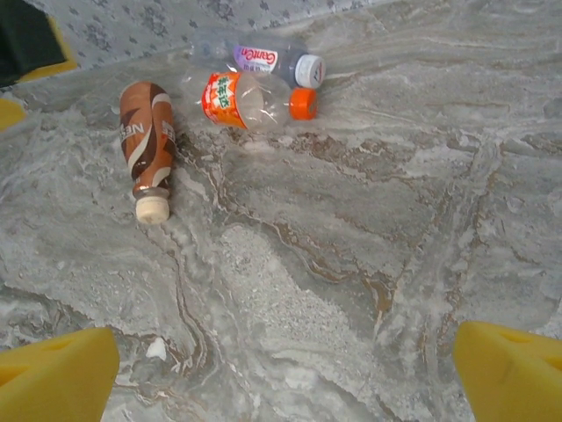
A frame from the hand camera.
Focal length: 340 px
Input: After swapping the positions of the purple-and-white label at [263, 58] and the small white scrap at [155, 350] in an editor, which side of the purple-and-white label at [263, 58] is the small white scrap at [155, 350] on, right or left?
Output: right
Input: If the picture were rotated 90 degrees to the right, would the small white scrap at [155, 350] sit below or above the orange cap at [303, 104]?
Output: above
